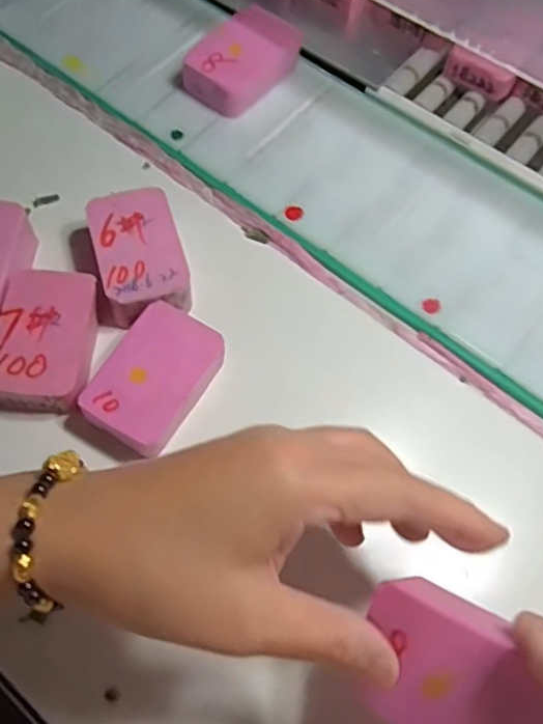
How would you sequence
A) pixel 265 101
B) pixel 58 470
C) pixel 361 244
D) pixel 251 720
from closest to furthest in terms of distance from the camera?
pixel 58 470, pixel 251 720, pixel 361 244, pixel 265 101

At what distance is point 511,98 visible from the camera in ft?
1.442

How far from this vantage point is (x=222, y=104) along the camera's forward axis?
0.405 metres

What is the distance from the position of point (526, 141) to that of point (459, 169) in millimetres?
63

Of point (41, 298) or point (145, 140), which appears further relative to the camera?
point (145, 140)

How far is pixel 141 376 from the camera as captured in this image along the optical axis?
31.1 centimetres

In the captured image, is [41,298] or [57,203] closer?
[41,298]

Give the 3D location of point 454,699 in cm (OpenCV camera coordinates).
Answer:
(5.8, 10.8, 20.6)

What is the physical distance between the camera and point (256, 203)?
381mm

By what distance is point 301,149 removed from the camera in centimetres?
40.0

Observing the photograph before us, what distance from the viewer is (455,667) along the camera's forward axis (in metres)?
0.208

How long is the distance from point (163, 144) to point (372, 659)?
1.049 feet

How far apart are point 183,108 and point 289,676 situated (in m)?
0.336

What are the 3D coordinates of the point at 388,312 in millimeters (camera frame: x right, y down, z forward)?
(65, -27, 363)

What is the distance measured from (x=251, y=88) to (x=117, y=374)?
0.700 ft

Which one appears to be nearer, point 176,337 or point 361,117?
point 176,337

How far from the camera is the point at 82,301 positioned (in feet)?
1.063

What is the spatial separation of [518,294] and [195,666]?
25.6cm

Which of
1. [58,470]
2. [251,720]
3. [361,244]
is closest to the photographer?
[58,470]

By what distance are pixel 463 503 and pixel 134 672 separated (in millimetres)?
162

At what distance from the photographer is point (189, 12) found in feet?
1.473

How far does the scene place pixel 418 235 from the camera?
14.84 inches

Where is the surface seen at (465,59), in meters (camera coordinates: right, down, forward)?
(0.125, -0.195, 0.427)
